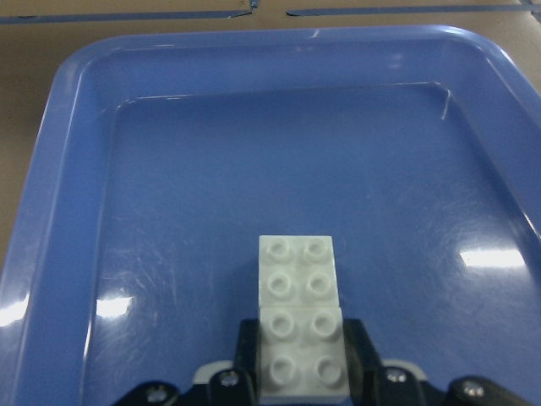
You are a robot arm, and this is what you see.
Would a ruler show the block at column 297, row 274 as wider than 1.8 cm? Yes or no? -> Yes.
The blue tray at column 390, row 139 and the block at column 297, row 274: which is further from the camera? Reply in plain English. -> Of the blue tray at column 390, row 139 and the block at column 297, row 274, the camera is farther from the blue tray.
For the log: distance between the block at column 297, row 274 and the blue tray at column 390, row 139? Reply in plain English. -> Going straight from the block at column 297, row 274 to the blue tray at column 390, row 139 covers 11.8 cm.
